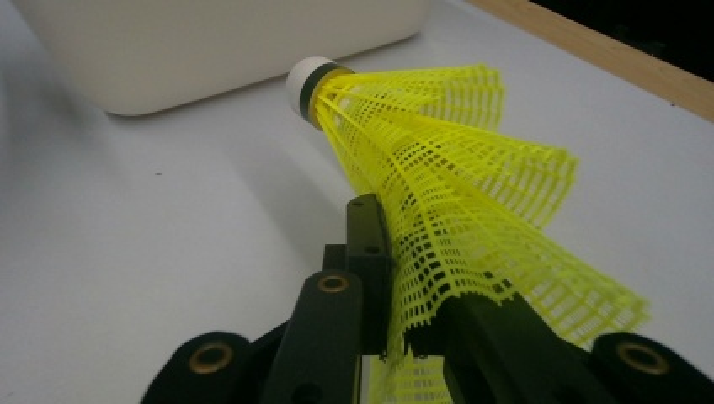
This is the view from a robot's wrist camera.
Prompt: Give me the depth of the spot at 649,83. (Unit: cm) Roughly is fine.
Response: 28

Prompt: How far off is the spot at 632,182 from whoever took this picture? (Unit: cm) Roughly is fine.
Response: 19

Prompt: How far does the spot at 335,196 lie from the point of view of this shot? (Unit: cm) Roughly is fine.
Response: 18

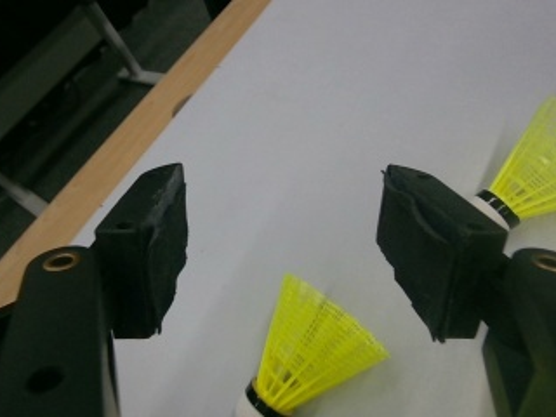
Prompt: Give me the depth of the shuttlecock located at 311,348. (Unit: cm) Roughly is fine.
Response: 19

Prompt: How far off is the spot at 30,75 from whoever took this picture? (Unit: cm) Roughly is fine.
Response: 141

Prompt: How far does the spot at 191,54 lie from the point of view of this shot? (Unit: cm) Roughly is fine.
Response: 49

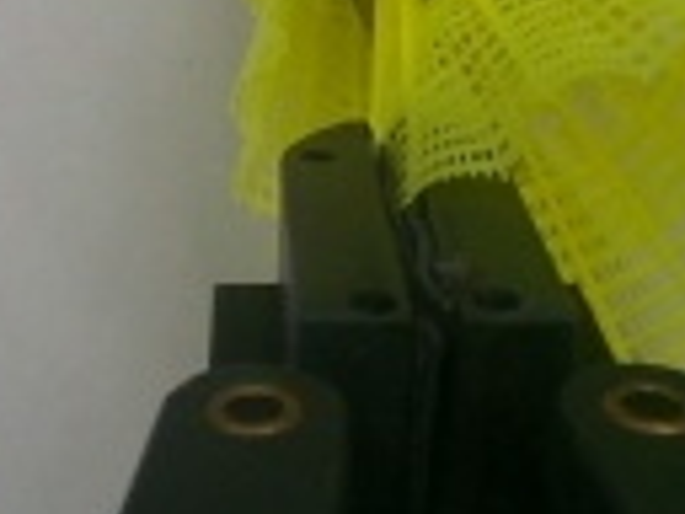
Prompt: Give me the depth of the shuttlecocks located at 569,40. (Unit: cm) Roughly is fine.
Response: 11

Prompt: How far off is the spot at 189,511 from whoever took this picture? (Unit: cm) Roughly is fine.
Response: 6

Prompt: How far does the spot at 66,238 lie from the point of view of this shot? (Unit: cm) Roughly is fine.
Response: 15

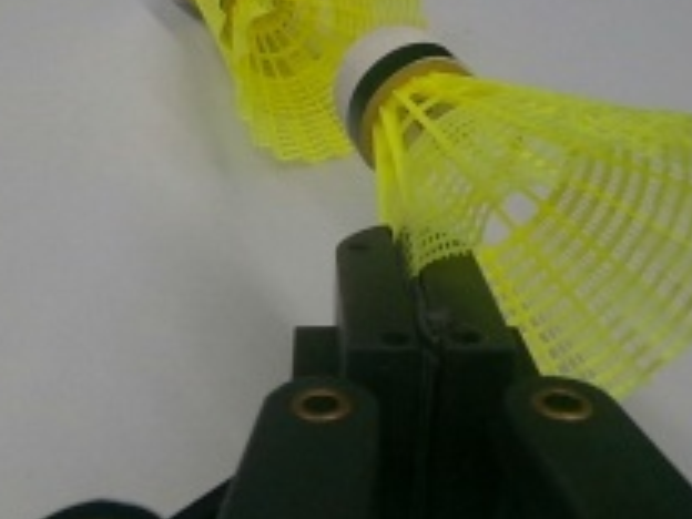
Prompt: Give me the depth of the held shuttlecock located at 580,197. (Unit: cm) Roughly is fine.
Response: 13

Prompt: How far off is the spot at 593,34 from whoever took this picture? (Unit: cm) Roughly is fine.
Response: 30

Prompt: How far does the spot at 197,331 lie from the point of view of this shot? (Unit: cm) Roughly is fine.
Response: 19

